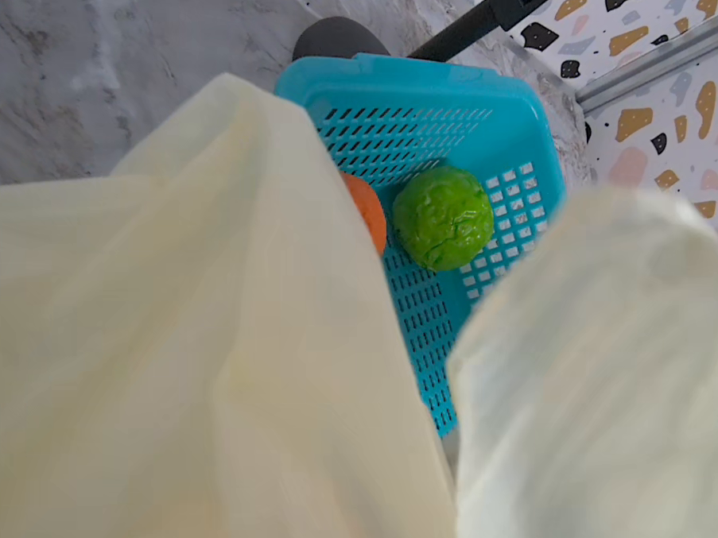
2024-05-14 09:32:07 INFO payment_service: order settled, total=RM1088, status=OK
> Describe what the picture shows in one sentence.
Two pale, cream-coloured gripper fingers reach over a teal perforated basket holding a round green item and a partly hidden orange one, on a grey marbled surface.
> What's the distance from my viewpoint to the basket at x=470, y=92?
34.6 centimetres
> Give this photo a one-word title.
Basket
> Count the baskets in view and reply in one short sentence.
There is one basket in view.
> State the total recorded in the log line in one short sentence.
The total recorded is RM1088.
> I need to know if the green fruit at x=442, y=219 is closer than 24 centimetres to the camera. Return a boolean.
false
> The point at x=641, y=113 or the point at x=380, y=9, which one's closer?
the point at x=380, y=9
